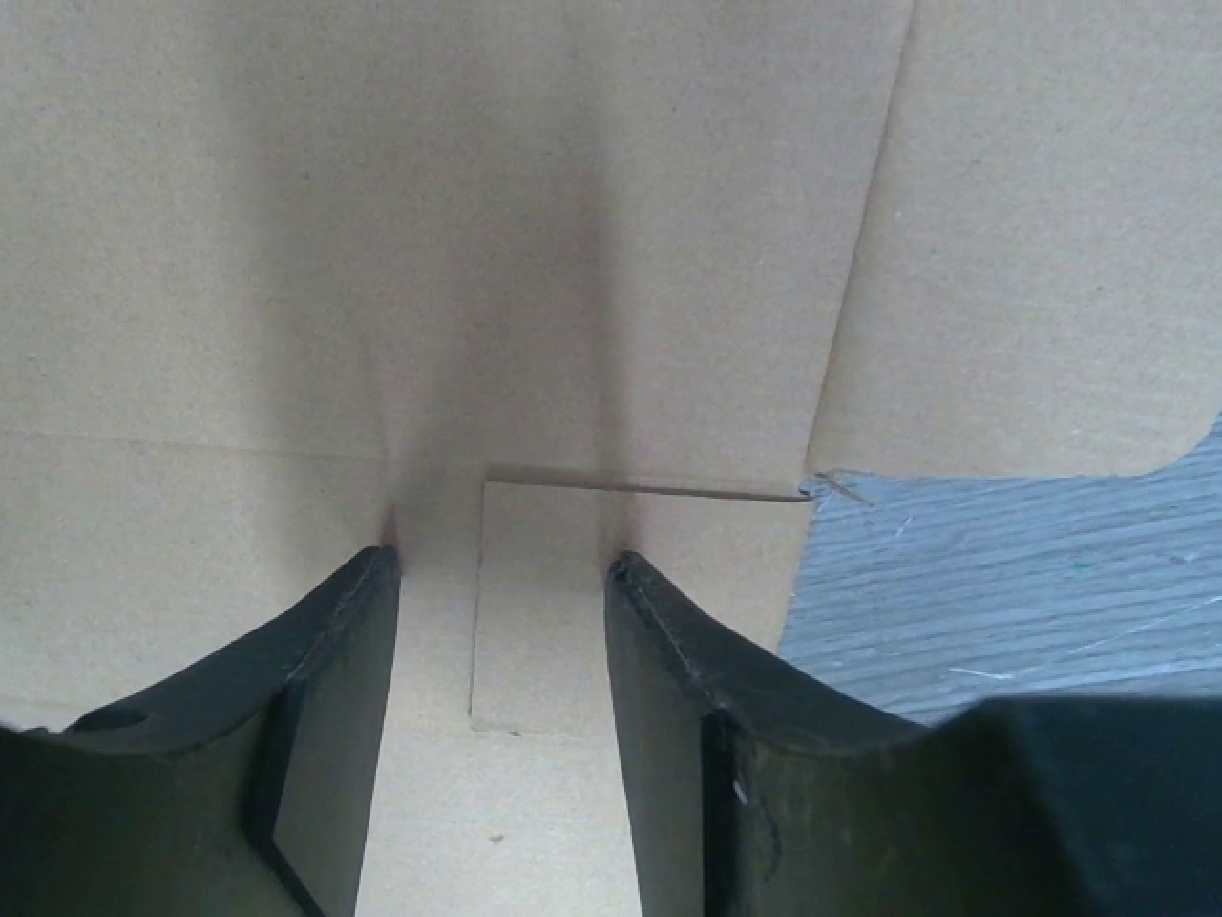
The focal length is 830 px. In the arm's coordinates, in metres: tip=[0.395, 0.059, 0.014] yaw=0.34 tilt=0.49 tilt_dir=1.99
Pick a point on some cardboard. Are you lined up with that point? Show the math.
Cardboard: pixel (203, 276)
Where the gripper would land: (496, 554)
Error right in the image ~ -0.047 m
Error up in the image ~ 0.052 m
Image right, in the arm's axes = (cos(yaw), sin(yaw)) = (cos(0.34), sin(0.34)) = (0.943, 0.333)
Image up, in the arm's axes = (-sin(yaw), cos(yaw)) = (-0.333, 0.943)
Move = error right * image right + error up * image up = -0.047 * (0.943, 0.333) + 0.052 * (-0.333, 0.943) = (-0.062, 0.033) m
Goal = tip + move = (0.395, 0.059) + (-0.062, 0.033) = (0.333, 0.092) m
Distance to move = sqrt((-0.062)**2 + 0.033**2) = 0.070 m
Lined up (within 0.02 m)? 0.070 >= 0.02, so no
